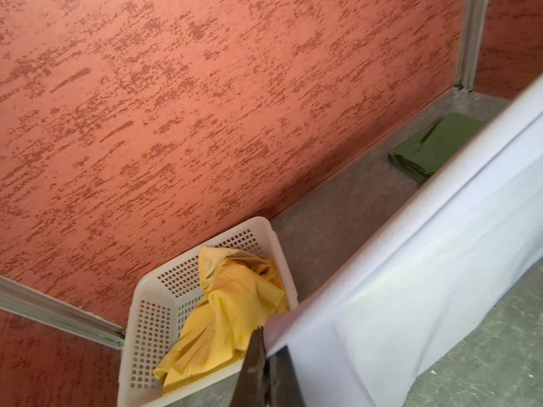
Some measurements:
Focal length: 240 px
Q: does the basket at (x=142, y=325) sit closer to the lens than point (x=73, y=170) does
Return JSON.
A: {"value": false}
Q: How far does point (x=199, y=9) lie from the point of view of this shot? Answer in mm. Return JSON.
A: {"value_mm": 379}
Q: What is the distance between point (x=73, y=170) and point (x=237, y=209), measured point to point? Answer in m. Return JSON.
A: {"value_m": 0.341}
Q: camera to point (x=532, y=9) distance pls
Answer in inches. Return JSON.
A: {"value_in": 21.7}
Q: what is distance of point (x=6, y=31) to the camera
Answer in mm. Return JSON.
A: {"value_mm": 305}
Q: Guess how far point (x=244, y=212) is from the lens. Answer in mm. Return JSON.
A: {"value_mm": 648}
